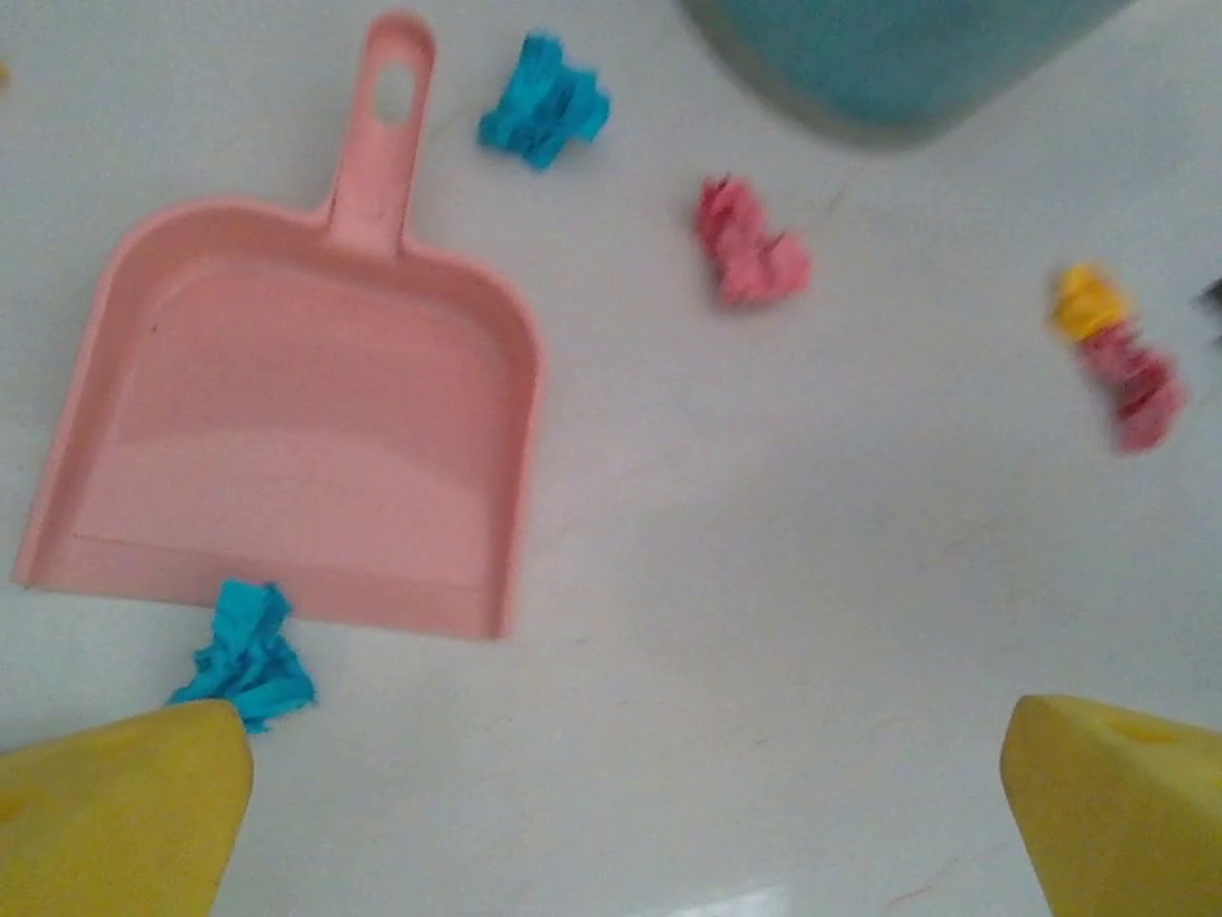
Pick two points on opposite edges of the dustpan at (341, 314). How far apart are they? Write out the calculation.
Real span ≈ 13.3 cm
Edges: (101, 286), (537, 337)
Apparent span = √((537 - 101)² + (337 - 286)²) = 439 px
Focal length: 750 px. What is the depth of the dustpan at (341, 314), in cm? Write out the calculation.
Depth = focal length · real span / apparent span = 750 · 13.3 / 439 = 22.7 cm
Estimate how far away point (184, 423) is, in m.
0.24
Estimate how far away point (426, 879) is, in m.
0.24
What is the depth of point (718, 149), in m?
0.35
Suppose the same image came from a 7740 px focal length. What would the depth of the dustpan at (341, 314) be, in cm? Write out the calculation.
Depth = focal length · real span / apparent span = 7740 · 13.3 / 439 = 234.5 cm
